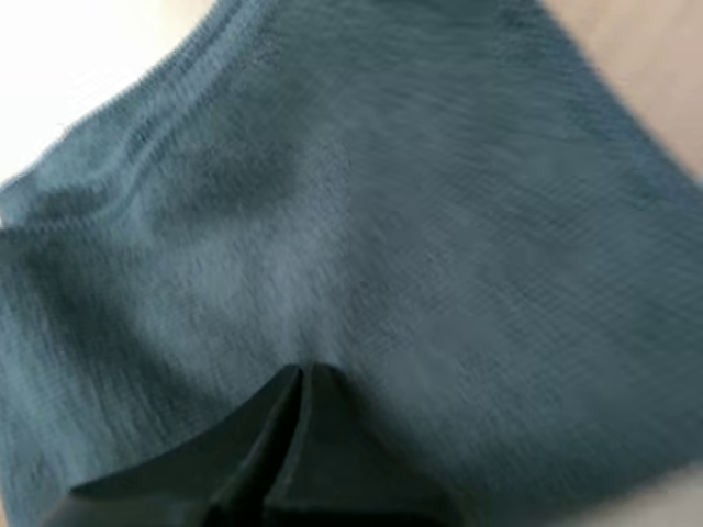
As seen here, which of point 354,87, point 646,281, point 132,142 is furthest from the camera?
point 132,142

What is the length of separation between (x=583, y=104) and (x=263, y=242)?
3.80 inches

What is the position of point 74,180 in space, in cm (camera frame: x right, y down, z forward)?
(-10.7, -3.3, 16.0)

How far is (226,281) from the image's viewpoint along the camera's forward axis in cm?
13.5

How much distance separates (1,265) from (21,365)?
0.131 ft

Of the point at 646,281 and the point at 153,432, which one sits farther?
the point at 153,432

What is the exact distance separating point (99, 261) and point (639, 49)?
0.599 ft

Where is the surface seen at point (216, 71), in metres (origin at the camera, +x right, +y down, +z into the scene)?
(-0.047, -0.066, 0.142)

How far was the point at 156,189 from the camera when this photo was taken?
0.476 feet

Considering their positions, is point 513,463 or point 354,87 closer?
point 513,463

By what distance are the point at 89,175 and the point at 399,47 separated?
0.398 ft

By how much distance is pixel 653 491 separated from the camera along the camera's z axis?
9.4 cm

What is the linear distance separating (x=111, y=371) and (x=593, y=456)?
0.480ft

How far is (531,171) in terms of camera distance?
4.28 inches

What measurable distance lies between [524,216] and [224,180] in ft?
0.30

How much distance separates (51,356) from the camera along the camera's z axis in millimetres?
151

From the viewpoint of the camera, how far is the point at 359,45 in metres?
0.13

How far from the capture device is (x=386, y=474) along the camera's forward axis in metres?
0.06

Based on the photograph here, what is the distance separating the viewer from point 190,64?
0.490 feet

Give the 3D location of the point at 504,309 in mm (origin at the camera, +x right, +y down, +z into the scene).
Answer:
(37, 10, 106)

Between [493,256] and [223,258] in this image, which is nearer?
[493,256]

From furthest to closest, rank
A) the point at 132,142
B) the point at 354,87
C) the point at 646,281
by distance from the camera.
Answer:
the point at 132,142
the point at 354,87
the point at 646,281

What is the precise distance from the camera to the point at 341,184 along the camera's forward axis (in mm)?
123
